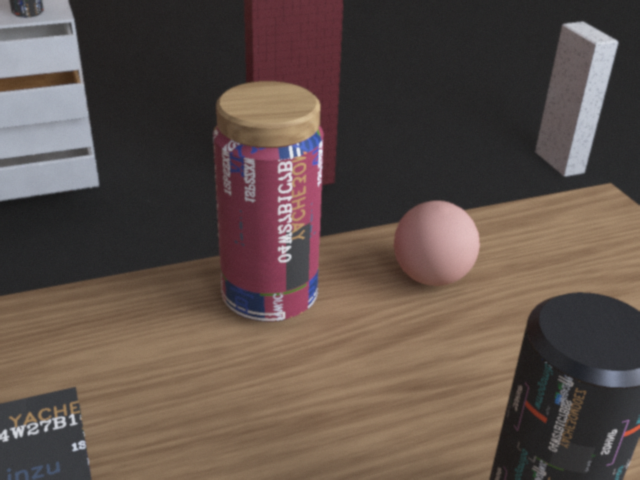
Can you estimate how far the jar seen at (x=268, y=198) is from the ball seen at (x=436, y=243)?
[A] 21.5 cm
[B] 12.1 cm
B
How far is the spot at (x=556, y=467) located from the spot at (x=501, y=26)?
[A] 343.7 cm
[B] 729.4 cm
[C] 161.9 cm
A
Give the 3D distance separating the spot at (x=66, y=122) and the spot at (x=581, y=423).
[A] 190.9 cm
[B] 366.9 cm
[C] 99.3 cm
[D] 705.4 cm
A
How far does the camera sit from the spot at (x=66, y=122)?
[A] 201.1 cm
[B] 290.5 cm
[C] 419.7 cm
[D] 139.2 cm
A
